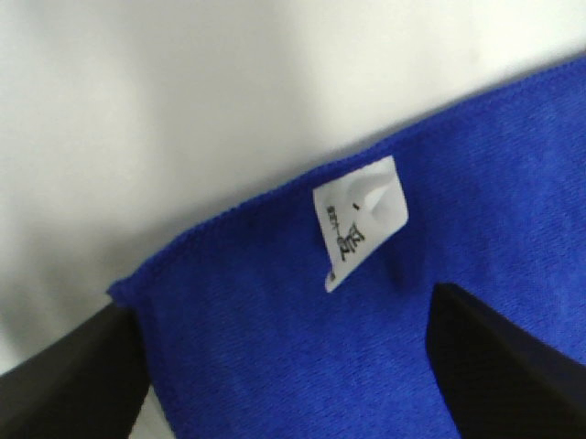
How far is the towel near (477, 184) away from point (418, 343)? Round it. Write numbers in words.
Five centimetres.
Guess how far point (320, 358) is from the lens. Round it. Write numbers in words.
Fourteen centimetres.
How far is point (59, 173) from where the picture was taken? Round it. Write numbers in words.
Eleven centimetres.
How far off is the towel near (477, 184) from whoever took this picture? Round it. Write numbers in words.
Fourteen centimetres.
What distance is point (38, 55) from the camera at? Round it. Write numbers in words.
Eleven centimetres.
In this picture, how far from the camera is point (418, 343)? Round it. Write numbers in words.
Fifteen centimetres.
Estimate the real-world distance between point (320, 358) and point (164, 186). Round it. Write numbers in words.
Seven centimetres.
